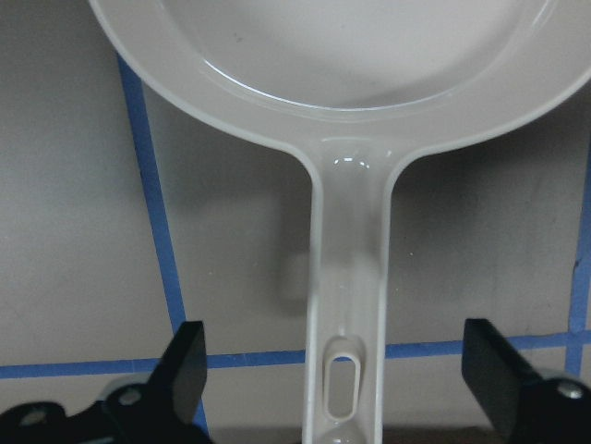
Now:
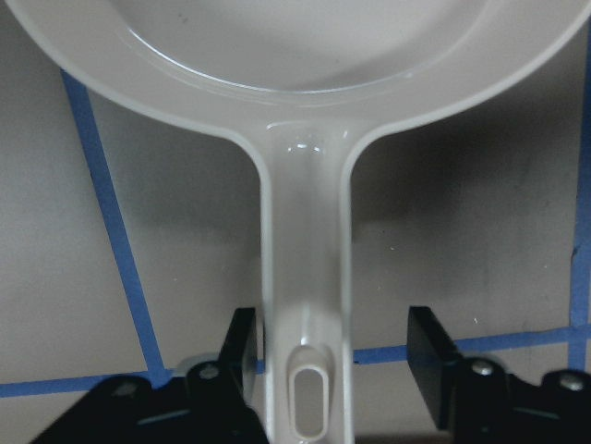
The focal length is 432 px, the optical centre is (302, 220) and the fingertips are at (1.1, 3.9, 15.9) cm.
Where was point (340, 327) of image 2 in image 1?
[375, 323]
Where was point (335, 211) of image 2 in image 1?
[377, 220]
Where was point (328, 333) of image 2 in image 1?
[362, 327]
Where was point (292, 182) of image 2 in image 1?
[336, 191]
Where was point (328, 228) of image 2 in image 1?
[369, 235]
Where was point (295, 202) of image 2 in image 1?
[338, 208]
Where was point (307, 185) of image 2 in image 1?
[349, 194]
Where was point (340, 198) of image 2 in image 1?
[382, 209]
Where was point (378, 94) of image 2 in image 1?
[412, 114]
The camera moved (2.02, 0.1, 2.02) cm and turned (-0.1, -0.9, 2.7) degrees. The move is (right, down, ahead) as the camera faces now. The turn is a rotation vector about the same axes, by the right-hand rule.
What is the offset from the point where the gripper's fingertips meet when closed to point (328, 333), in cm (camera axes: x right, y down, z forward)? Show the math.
Same point in image 1: (362, 327)
Lens distortion: small
Without the rotation = (362, 327) rotated by (0.1, 0.9, -2.7) degrees = (374, 323)
Shift in x = 374 - 328 = 46 px
Pixels from centre = 374 - 302 = 72 px
Depth = (focal length * move right - pixels from centre * move ahead) / shift = (432 * 2.02 - 72 * 2.02) / 46 = (872.64 - 145.44) / 46 = 727.2 / 46 = 15.8 cm
Right of the camera = (x - centre x) * depth / focal length = (328 - 302) * 15.8 / 432 = 1.0 cm
Down from the camera = (y - centre y) * depth / focal length = (333 - 220) * 15.8 / 432 = 4.1 cm
Offset = (right, down, depth) - fingertips = (1.0, 4.1, 15.8) - (1.1, 3.9, 15.9) = (-0.1, 0.2, -0.1) cm
Would the fingertips close on that exact spot? yes
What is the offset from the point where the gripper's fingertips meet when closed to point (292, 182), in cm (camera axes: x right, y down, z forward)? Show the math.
Same point in image 1: (336, 191)
Lens distortion: small
Without the rotation = (336, 191) rotated by (0.1, 0.9, -2.7) degrees = (341, 188)
Shift in x = 341 - 292 = 49 px
Pixels from centre = 341 - 302 = 39 px
Depth = (focal length * move right - pixels from centre * move ahead) / shift = (432 * 2.02 - 39 * 2.02) / 49 = (872.64 - 78.78) / 49 = 793.86 / 49 = 16.2 cm
Right of the camera = (x - centre x) * depth / focal length = (292 - 302) * 16.2 / 432 = -0.4 cm
Down from the camera = (y - centre y) * depth / focal length = (182 - 220) * 16.2 / 432 = -1.4 cm
Offset = (right, down, depth) - fingertips = (-0.4, -1.4, 16.2) - (1.1, 3.9, 15.9) = (-1.5, -5.3, 0.3) cm
Would the fingertips close on that exact spot? no
